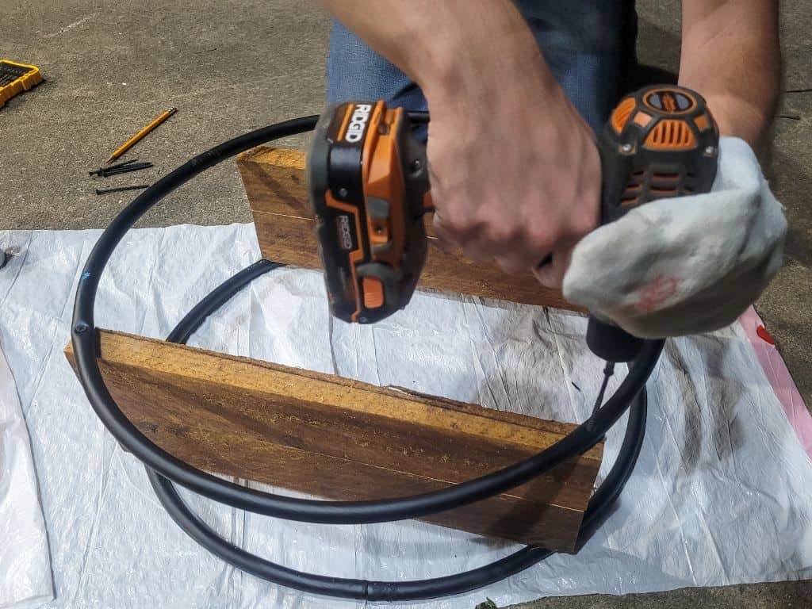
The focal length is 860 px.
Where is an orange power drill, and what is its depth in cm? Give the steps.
Pixel: (398, 193)
Edges: (316, 222), (716, 154)
Size in the image = √((716 − 316)² + (222 − 154)²) = 406 px
True size ≈ 24.2 cm
Depth = focal length × true size / size in the image = 860 × 24.2 / 406 = 51.3 cm
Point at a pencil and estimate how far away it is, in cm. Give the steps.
Pixel: (140, 135)
Edges: (105, 162), (176, 108)
Size in the image = √((176 − 105)² + (162 − 108)²) = 89 px
True size ≈ 12.0 cm
Depth = focal length × true size / size in the image = 860 × 12.0 / 89 = 116.0 cm
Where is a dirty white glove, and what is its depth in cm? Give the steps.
Pixel: (685, 254)
Edges: (587, 308), (778, 204)
Size in the image = √((778 − 587)² + (308 − 204)²) = 217 px
True size ≈ 11.3 cm
Depth = focal length × true size / size in the image = 860 × 11.3 / 217 = 44.8 cm
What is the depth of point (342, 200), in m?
0.517
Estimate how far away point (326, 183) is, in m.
0.511
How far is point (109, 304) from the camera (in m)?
0.886
